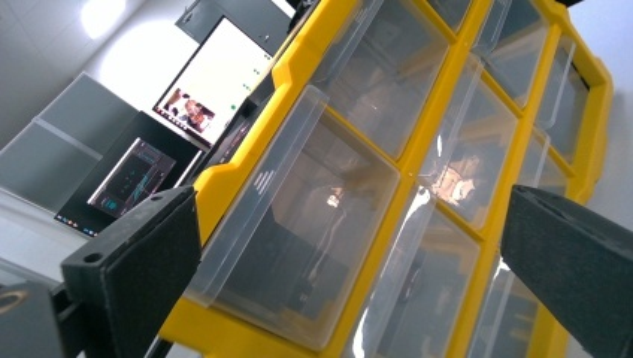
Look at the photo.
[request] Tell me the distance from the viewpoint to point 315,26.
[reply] approximately 18.3cm
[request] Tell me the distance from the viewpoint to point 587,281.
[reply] approximately 6.7cm
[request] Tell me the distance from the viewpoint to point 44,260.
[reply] approximately 114.1cm
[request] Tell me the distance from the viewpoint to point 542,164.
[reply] approximately 27.4cm
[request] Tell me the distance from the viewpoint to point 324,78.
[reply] approximately 18.0cm
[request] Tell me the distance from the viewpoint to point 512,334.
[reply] approximately 25.8cm
